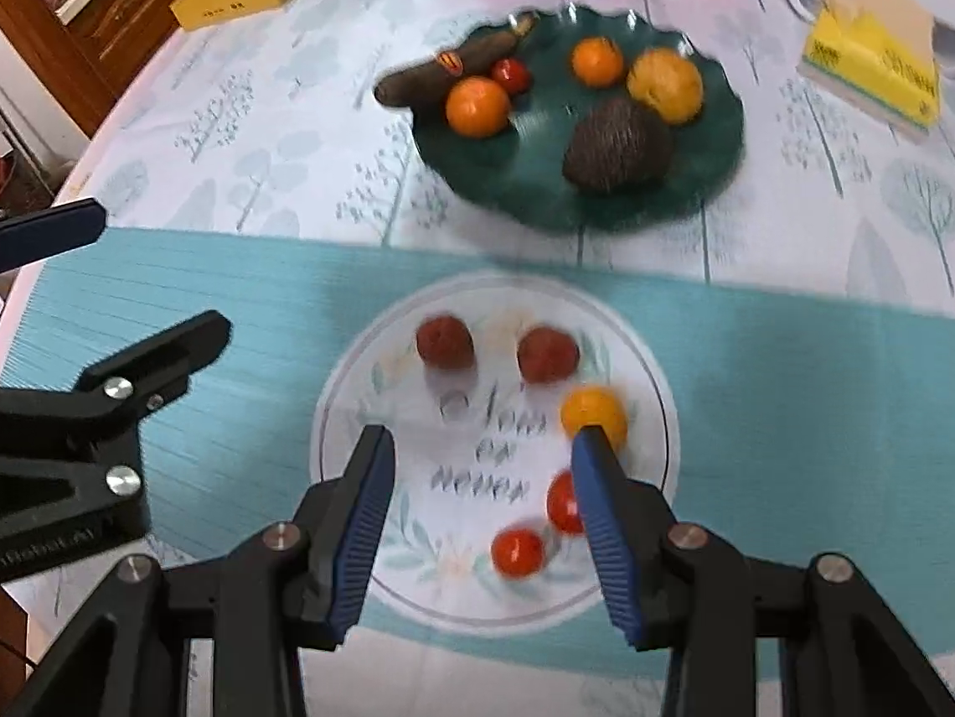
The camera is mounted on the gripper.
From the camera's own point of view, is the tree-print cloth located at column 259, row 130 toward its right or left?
left
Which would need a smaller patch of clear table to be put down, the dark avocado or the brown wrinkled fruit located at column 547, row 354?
the brown wrinkled fruit
